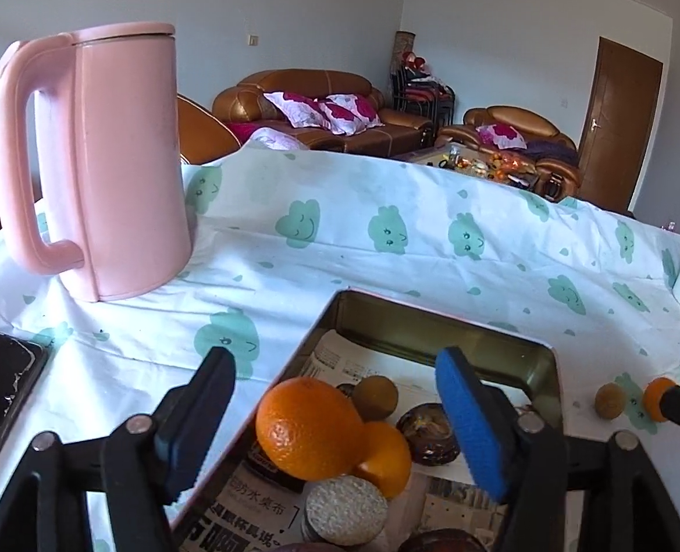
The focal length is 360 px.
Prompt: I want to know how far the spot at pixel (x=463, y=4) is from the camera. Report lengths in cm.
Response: 327 centimetres

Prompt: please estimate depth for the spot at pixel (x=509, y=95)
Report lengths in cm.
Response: 351 centimetres

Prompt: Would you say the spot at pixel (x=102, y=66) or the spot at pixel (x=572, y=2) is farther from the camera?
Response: the spot at pixel (x=572, y=2)

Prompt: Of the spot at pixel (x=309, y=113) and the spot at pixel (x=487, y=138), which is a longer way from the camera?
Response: the spot at pixel (x=487, y=138)

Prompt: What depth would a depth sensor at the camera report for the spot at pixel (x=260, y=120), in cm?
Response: 222 centimetres

